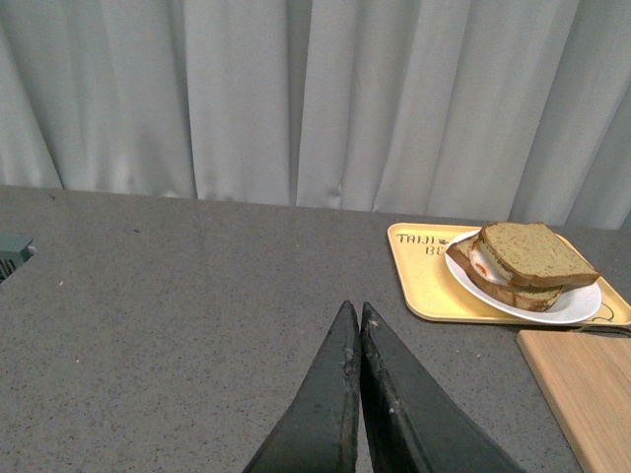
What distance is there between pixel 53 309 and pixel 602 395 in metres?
0.63

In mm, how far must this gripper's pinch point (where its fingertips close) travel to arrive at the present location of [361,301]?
430

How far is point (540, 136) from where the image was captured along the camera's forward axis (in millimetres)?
663

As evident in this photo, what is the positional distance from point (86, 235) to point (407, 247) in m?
0.51

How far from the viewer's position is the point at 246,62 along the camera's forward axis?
595mm

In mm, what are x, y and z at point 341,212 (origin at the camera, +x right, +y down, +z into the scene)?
(49, -56, 733)

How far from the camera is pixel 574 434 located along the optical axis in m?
0.36

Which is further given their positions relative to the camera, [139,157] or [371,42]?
[139,157]

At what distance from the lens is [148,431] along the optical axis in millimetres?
355

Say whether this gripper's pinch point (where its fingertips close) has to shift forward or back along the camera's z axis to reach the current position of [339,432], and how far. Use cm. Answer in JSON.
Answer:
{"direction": "back", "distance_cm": 4.2}

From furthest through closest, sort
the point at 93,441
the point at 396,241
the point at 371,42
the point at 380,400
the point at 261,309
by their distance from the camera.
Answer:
the point at 396,241, the point at 371,42, the point at 261,309, the point at 93,441, the point at 380,400

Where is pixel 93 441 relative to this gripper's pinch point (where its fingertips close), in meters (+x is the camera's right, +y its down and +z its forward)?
(-0.206, 0.158, 0.242)

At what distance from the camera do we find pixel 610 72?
588mm

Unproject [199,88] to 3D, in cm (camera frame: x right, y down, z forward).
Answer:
(-18.3, -24.4, 62.1)

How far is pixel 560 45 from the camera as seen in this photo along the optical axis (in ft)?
1.85

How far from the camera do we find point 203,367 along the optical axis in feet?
1.37

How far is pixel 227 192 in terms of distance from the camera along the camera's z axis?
73.0cm

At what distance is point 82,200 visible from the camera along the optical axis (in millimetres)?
714

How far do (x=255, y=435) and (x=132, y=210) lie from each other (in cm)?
48.9

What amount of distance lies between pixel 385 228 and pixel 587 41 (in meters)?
0.41

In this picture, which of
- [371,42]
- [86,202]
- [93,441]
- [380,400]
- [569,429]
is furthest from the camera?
[86,202]

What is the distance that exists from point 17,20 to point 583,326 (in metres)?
0.91

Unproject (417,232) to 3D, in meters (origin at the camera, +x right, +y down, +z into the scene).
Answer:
(0.177, -0.018, 0.681)

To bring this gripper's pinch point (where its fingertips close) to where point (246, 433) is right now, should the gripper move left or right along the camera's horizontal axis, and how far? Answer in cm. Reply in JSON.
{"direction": "left", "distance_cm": 7.3}

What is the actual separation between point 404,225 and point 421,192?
0.236 feet

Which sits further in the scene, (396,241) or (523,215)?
(523,215)
